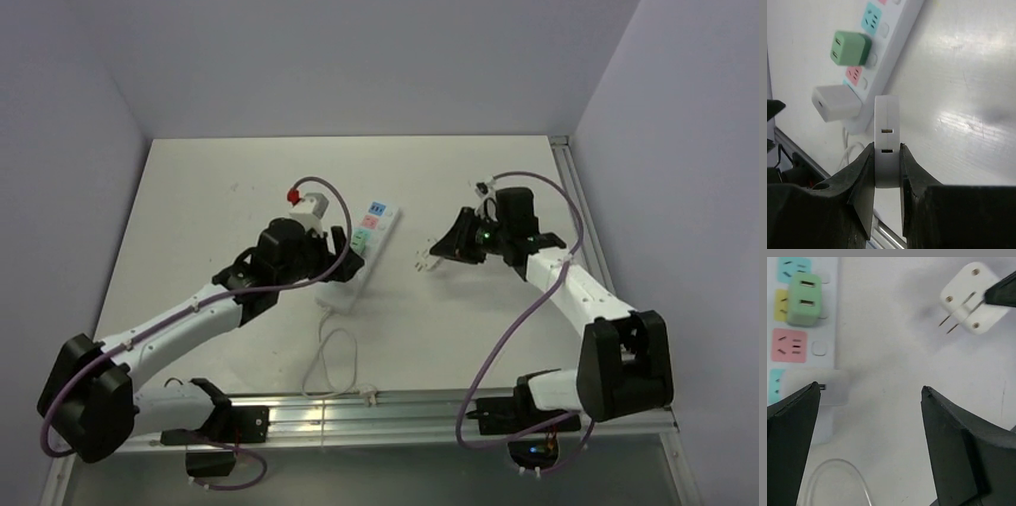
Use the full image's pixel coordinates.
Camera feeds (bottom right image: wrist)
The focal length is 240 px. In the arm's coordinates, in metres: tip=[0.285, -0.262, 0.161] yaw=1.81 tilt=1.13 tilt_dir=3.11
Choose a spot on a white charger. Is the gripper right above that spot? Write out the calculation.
White charger: pixel (835, 387)
Going straight down, the gripper lands at: (835, 394)
Offset right in the picture ≈ -0.001 m
Offset up in the picture ≈ 0.006 m
Picture right, in the arm's axes = (cos(yaw), sin(yaw)) = (cos(1.81), sin(1.81)) = (-0.237, 0.972)
Picture up, in the arm's axes = (-sin(yaw), cos(yaw)) = (-0.972, -0.237)
Move = offset right × picture right + offset up × picture up = -0.001 × (-0.237, 0.972) + 0.006 × (-0.972, -0.237) = (-0.006, -0.002) m
Goal = tip + move = (0.285, -0.262) + (-0.006, -0.002) = (0.279, -0.264) m
Length of the move = √((-0.006)² + (-0.002)²) = 0.006 m
Lined up (within 0.02 m)? 0.006 < 0.02, so yes
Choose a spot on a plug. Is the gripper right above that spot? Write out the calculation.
Plug: pixel (970, 306)
Going straight down, the gripper lands at: (835, 394)
Offset right in the picture ≈ 0.132 m
Offset up in the picture ≈ 0.095 m
Picture right, in the arm's axes = (cos(yaw), sin(yaw)) = (cos(1.81), sin(1.81)) = (-0.237, 0.972)
Picture up, in the arm's axes = (-sin(yaw), cos(yaw)) = (-0.972, -0.237)
Move = offset right × picture right + offset up × picture up = 0.132 × (-0.237, 0.972) + 0.095 × (-0.972, -0.237) = (-0.124, 0.106) m
Goal = tip + move = (0.285, -0.262) + (-0.124, 0.106) = (0.161, -0.156) m
Length of the move = √((-0.124)² + 0.106²) = 0.163 m
Lined up (within 0.02 m)? 0.163 ≥ 0.02, so no
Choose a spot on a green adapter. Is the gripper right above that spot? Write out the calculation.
Green adapter: pixel (805, 299)
Going straight down, the gripper lands at: (835, 394)
Offset right in the picture ≈ -0.030 m
Offset up in the picture ≈ 0.085 m
Picture right, in the arm's axes = (cos(yaw), sin(yaw)) = (cos(1.81), sin(1.81)) = (-0.237, 0.972)
Picture up, in the arm's axes = (-sin(yaw), cos(yaw)) = (-0.972, -0.237)
Move = offset right × picture right + offset up × picture up = -0.030 × (-0.237, 0.972) + 0.085 × (-0.972, -0.237) = (-0.076, -0.049) m
Goal = tip + move = (0.285, -0.262) + (-0.076, -0.049) = (0.209, -0.311) m
Length of the move = √((-0.076)² + (-0.049)²) = 0.090 m
Lined up (within 0.02 m)? 0.090 ≥ 0.02, so no
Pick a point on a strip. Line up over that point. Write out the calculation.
Strip: pixel (827, 294)
Going straight down, the gripper lands at: (835, 394)
Offset right in the picture ≈ 0.001 m
Offset up in the picture ≈ 0.114 m
Picture right, in the arm's axes = (cos(yaw), sin(yaw)) = (cos(1.81), sin(1.81)) = (-0.237, 0.972)
Picture up, in the arm's axes = (-sin(yaw), cos(yaw)) = (-0.972, -0.237)
Move = offset right × picture right + offset up × picture up = 0.001 × (-0.237, 0.972) + 0.114 × (-0.972, -0.237) = (-0.111, -0.026) m
Goal = tip + move = (0.285, -0.262) + (-0.111, -0.026) = (0.174, -0.288) m
Length of the move = √((-0.111)² + (-0.026)²) = 0.114 m
Lined up before the move (within 0.02 m)? 0.114 ≥ 0.02, so no
